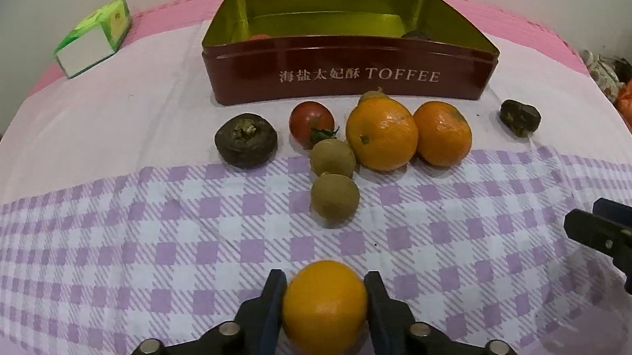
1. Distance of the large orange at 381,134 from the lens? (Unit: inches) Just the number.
5.2
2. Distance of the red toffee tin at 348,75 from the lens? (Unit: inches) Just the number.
6.8
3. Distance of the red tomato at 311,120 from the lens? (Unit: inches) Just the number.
5.7
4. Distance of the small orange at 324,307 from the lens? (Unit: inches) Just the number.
3.4
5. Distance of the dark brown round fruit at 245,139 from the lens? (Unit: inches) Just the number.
5.6
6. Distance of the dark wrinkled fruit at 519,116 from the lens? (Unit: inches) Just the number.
6.5
